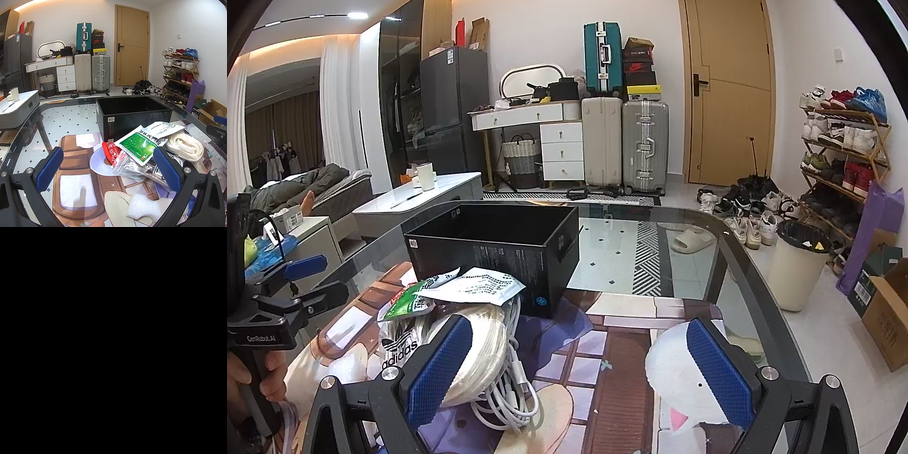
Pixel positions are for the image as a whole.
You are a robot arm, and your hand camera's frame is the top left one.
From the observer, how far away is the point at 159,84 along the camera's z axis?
2240 mm

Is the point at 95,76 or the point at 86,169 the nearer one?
the point at 86,169

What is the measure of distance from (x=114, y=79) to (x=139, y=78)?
64.4cm

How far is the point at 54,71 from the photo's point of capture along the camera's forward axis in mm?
1731

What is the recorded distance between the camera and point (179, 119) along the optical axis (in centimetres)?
36.8

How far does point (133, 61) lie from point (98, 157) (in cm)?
257.1

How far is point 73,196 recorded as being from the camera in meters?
0.12

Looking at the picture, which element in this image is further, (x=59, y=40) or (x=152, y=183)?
(x=59, y=40)

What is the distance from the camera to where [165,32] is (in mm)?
1618

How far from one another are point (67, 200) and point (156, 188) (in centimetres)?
14.3

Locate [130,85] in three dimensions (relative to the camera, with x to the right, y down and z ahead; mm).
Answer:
(412, -706, 2605)

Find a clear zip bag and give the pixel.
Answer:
(133, 168)

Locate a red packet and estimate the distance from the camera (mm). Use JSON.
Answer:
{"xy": [110, 152], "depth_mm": 182}

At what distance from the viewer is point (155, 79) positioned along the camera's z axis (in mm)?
2337

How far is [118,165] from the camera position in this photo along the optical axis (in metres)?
0.16

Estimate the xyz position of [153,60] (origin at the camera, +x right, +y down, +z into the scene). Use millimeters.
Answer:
(989, -1296, 2239)

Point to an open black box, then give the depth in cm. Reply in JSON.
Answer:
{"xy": [133, 115], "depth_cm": 21.2}

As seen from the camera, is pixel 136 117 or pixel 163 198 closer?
pixel 163 198

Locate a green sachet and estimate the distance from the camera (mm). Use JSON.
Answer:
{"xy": [138, 145], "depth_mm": 173}

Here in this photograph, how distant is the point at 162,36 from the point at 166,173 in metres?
2.63

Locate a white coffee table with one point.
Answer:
[11, 108]

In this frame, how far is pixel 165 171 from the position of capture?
0.242 ft

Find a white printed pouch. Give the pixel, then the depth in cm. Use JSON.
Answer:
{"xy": [165, 128], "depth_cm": 20.3}
